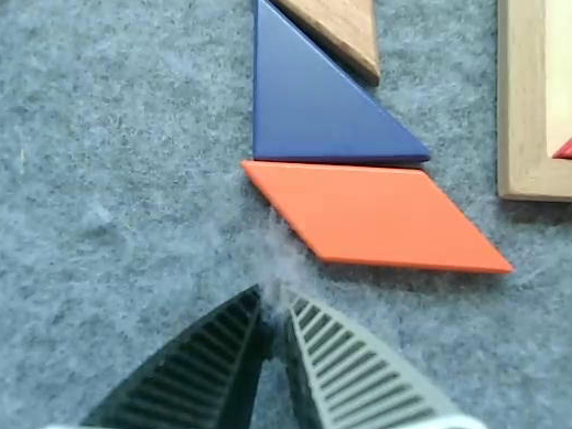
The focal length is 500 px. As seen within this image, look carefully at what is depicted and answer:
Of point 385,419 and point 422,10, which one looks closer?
point 385,419

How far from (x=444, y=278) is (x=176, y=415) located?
7.7 cm

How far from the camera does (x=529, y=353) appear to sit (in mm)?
126

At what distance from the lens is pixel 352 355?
99 mm

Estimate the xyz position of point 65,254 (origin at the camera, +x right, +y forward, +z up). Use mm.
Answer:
(-61, 140, -11)

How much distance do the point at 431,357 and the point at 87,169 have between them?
0.107 metres

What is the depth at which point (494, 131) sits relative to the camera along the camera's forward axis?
5.27 inches

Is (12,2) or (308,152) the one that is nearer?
(308,152)

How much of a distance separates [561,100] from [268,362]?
0.103m

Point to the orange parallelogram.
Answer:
(377, 217)

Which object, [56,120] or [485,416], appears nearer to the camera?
[485,416]

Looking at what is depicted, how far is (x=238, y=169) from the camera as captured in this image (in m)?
0.139

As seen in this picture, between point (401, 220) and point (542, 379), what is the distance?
55 mm

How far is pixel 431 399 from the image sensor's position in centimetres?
8.5

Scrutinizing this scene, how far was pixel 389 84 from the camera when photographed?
13.8 cm

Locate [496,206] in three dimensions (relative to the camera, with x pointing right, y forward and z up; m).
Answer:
(0.056, 0.132, 0.002)

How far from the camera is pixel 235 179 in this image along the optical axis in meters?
0.139

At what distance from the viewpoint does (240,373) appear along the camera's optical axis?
10.1 centimetres
